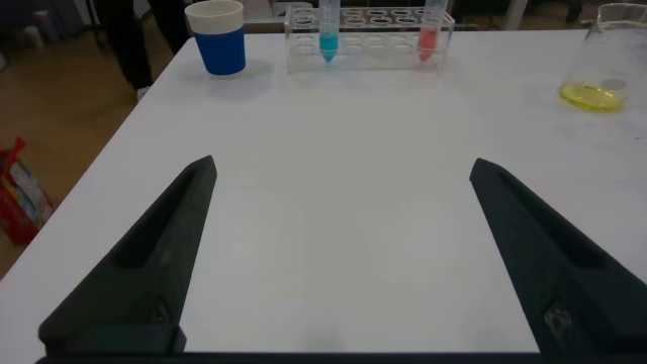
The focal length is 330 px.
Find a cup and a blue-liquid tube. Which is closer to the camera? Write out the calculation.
Cup: at (218, 26), depth ≈ 42.2 cm
Blue-liquid tube: at (327, 51), depth ≈ 47.6 cm
Comparison: 42.2 < 47.6
Answer: cup
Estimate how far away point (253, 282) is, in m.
0.247
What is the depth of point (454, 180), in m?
0.324
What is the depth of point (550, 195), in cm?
30.9
